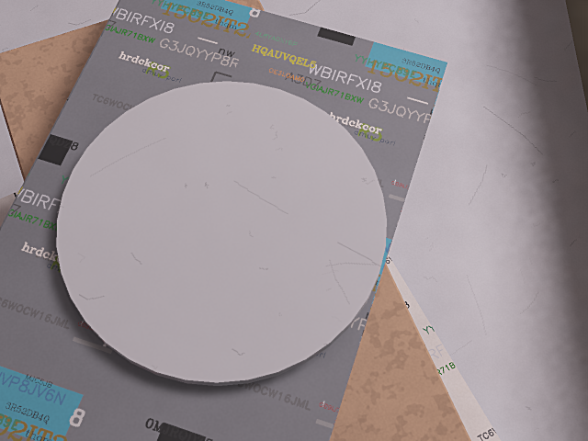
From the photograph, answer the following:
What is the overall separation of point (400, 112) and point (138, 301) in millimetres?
106

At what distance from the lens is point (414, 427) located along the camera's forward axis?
0.26 m

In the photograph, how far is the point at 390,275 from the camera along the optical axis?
0.28m

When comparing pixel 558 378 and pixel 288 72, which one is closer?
pixel 288 72

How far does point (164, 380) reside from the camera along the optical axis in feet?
0.82

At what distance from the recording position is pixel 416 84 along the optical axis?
29.4cm

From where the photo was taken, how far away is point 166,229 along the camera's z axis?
10.50 inches

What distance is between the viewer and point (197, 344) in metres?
0.25

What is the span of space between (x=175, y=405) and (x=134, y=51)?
0.12 m

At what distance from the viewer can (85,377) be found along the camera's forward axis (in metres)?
0.25

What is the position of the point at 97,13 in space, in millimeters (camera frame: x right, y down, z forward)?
(-104, -110, 463)

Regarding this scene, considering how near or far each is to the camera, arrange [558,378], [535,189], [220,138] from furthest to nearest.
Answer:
[535,189], [558,378], [220,138]

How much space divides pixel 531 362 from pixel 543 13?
0.634 ft

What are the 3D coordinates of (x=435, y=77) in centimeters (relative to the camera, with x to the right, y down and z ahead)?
(4.8, -4.8, 29.5)

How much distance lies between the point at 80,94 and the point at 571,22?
0.28 m

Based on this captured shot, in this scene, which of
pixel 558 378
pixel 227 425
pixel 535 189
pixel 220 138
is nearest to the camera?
pixel 227 425

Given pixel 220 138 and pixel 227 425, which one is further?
pixel 220 138

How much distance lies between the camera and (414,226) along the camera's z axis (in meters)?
0.41

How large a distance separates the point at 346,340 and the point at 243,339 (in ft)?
0.10

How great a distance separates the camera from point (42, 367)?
25.3cm

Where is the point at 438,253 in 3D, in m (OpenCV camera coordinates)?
(0.068, 0.015, 0.408)
